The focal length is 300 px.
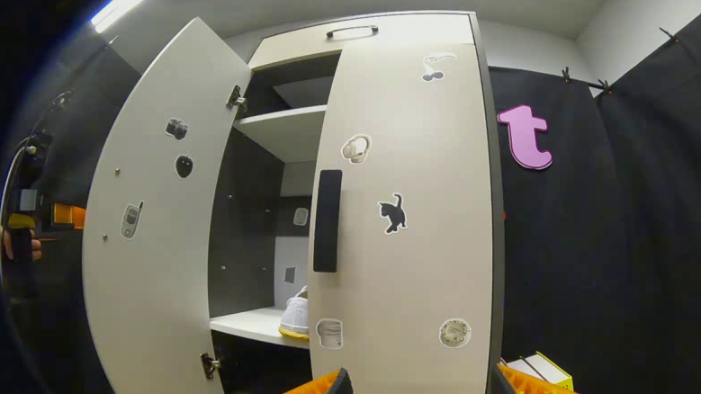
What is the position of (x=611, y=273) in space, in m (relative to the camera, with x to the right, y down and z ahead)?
(0.780, 0.242, 0.568)

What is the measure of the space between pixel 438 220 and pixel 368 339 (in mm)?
206

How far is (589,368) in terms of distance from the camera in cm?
48.8

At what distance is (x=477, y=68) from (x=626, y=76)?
0.833 metres

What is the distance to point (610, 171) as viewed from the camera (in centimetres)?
66.8

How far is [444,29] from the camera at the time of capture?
0.487 meters

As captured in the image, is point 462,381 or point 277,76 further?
point 277,76

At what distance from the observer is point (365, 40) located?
0.527 meters

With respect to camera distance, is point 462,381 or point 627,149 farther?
point 627,149

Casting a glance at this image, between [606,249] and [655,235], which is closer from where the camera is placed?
[655,235]

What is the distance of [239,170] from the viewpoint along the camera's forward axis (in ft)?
2.091

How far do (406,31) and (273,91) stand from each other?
381mm

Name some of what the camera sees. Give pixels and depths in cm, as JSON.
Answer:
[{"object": "white shoe", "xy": [295, 317], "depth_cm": 43.4}]

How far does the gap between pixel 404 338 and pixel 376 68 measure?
497mm

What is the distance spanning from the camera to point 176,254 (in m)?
0.427

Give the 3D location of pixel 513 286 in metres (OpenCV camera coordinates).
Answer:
(0.457, 0.284, 0.679)

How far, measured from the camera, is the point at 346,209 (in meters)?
0.397

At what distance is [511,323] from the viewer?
2.113 feet
